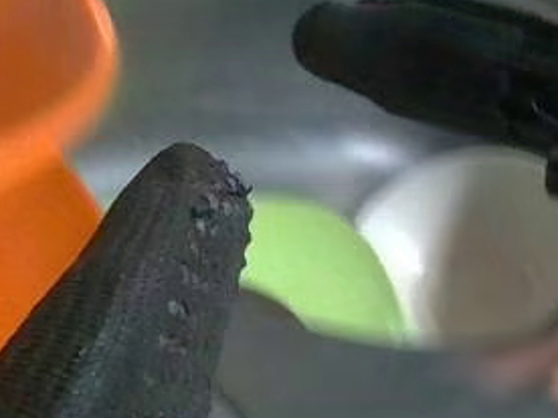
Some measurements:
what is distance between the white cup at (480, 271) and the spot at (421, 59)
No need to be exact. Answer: About 344 mm
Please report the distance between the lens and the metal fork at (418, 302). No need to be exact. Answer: Metal fork not visible
